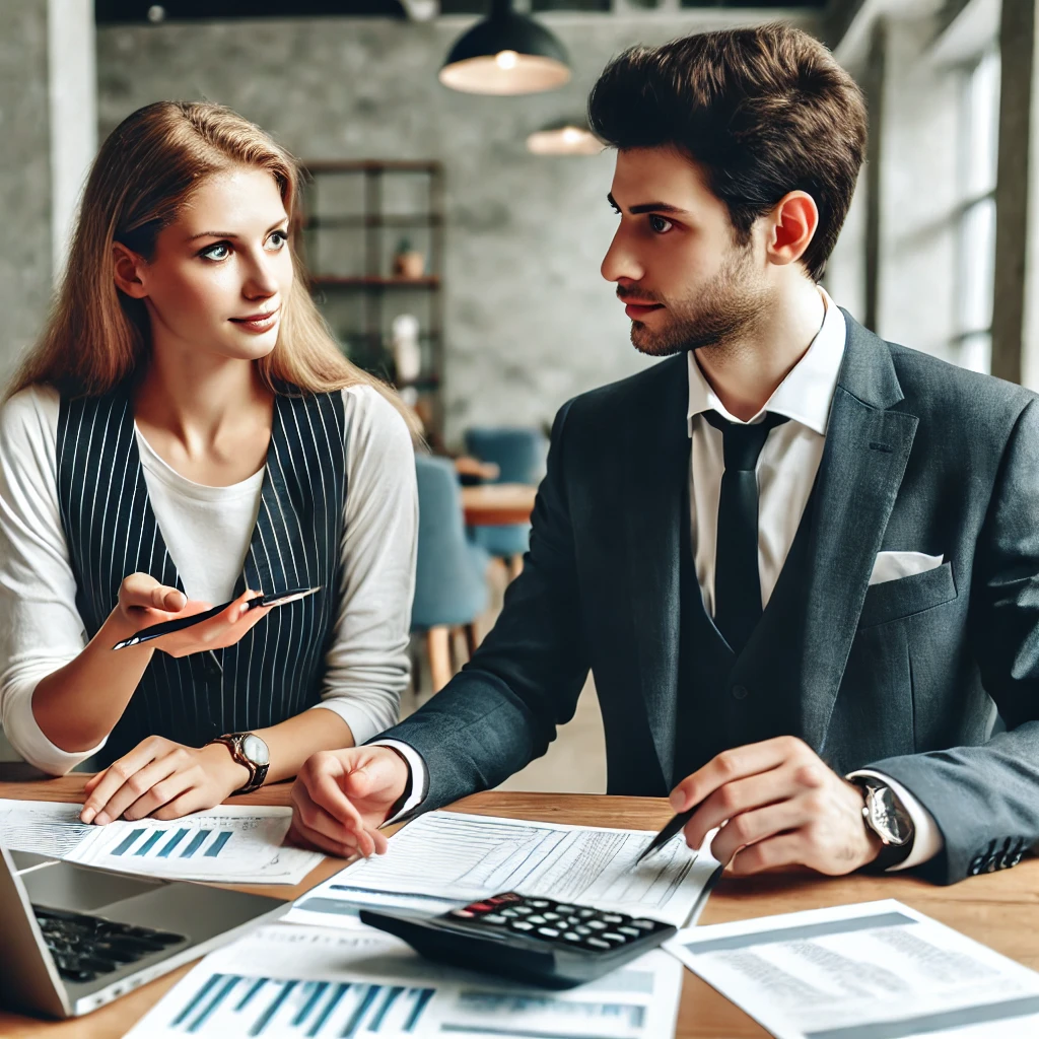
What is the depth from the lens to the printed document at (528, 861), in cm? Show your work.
Edge pixels: (293, 902), (703, 902)
Physical span across the line of sight ≈ 34.6 cm
Apparent span = 703 - 293 = 410 px
Focal length ≈ 1110 px
Depth = focal length × physical span / apparent span = 1110 × 34.6 / 410 = 93.7 cm
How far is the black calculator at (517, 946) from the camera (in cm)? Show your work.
Edge pixels: (359, 910), (625, 964)
Physical span across the line of sight ≈ 18.2 cm
Apparent span = √((625 - 359)² + (964 - 910)²) = 271 px
Depth = focal length × physical span / apparent span = 1110 × 18.2 / 271 = 74.5 cm
